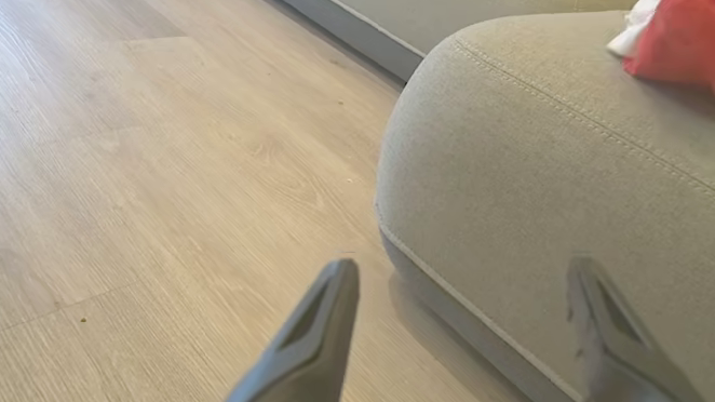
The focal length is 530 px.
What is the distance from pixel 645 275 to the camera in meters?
0.372

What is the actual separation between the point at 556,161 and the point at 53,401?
49.2cm

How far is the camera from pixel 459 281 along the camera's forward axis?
0.525m

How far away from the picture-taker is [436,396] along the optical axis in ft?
1.876

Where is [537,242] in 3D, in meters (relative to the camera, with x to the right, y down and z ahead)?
(0.154, 0.036, 0.440)

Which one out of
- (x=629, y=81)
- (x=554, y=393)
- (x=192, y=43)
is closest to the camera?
(x=629, y=81)

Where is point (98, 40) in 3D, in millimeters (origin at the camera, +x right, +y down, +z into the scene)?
(-478, -303, 1117)

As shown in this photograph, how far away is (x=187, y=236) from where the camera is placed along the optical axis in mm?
725

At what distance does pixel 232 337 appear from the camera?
0.606 meters

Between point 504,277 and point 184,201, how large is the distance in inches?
18.73

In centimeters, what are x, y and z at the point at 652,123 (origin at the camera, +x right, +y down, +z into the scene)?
(22.7, -6.1, 37.4)

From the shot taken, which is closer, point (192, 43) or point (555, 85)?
point (555, 85)

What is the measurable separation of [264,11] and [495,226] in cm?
111.6

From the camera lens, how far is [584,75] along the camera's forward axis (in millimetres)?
426

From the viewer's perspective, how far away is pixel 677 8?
0.379 m

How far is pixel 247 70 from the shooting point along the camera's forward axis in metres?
1.133

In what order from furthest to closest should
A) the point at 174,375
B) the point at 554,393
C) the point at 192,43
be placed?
the point at 192,43 → the point at 174,375 → the point at 554,393

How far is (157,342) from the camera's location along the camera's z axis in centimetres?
59.1

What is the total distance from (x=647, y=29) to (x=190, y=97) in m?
0.801

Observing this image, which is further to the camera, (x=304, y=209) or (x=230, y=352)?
(x=304, y=209)

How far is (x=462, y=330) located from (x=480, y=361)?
79mm

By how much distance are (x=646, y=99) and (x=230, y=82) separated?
2.748ft
